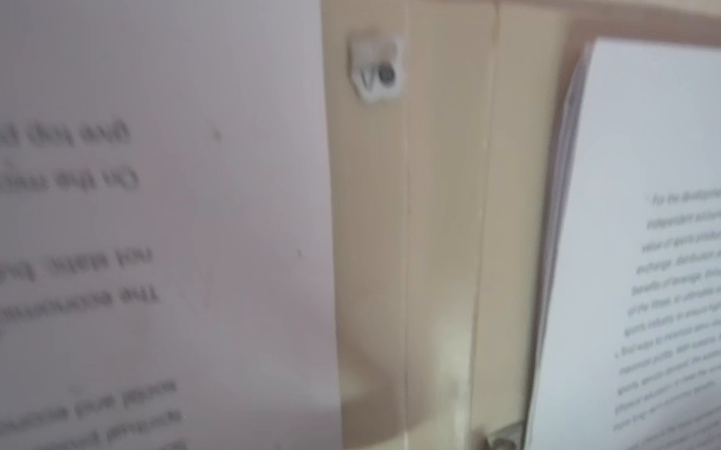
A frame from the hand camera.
Tell me how much more distant the spot at pixel [514, 434] is than the sheet located at [57, 190].

4.4 cm

Straight-line distance, the sheet located at [57, 190] to the spot at pixel [226, 111]?

2.9 cm

The spot at pixel [535, 124] — depth?

10.2 cm

